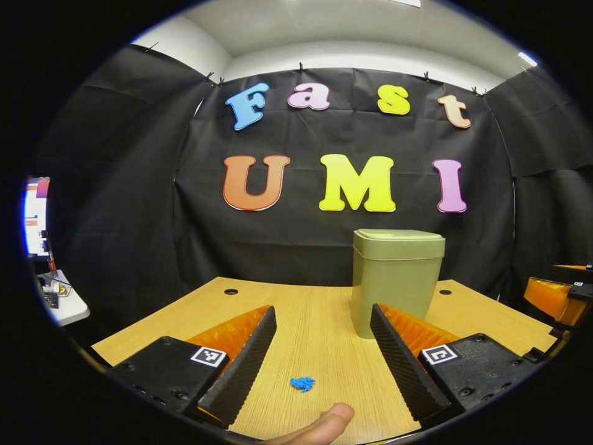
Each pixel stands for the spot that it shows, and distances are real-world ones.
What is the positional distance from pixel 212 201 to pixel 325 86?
34.72 inches

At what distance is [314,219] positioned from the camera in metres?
0.797

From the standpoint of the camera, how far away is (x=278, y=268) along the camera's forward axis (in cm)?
79.0

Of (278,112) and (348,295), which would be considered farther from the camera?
(278,112)

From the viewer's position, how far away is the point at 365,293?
33.7 cm

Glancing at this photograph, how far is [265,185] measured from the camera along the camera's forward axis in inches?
32.41

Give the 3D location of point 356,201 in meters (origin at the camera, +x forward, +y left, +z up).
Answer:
(0.793, -0.250, 0.103)

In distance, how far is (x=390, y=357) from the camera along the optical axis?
80mm

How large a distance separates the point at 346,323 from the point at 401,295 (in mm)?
184

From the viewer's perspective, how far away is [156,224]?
26.45 inches

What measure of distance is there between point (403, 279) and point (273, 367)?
1.006 ft

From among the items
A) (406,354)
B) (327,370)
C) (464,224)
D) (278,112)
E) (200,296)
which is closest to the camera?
(406,354)

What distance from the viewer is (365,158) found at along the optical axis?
80.0 cm

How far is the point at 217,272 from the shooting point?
32.23 inches

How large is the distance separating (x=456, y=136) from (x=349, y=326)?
108.5 centimetres

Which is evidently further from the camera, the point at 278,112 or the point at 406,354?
the point at 278,112

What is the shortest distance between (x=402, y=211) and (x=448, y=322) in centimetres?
56.4

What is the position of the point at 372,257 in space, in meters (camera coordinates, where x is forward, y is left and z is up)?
(0.329, -0.134, -0.071)

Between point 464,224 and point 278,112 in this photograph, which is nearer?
point 464,224

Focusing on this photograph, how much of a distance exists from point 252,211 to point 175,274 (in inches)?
19.21

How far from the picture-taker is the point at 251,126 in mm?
858

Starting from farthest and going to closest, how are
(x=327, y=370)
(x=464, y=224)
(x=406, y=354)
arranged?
(x=464, y=224), (x=327, y=370), (x=406, y=354)

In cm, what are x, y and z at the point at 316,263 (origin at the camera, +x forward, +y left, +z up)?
(77.4, -7.8, -18.8)
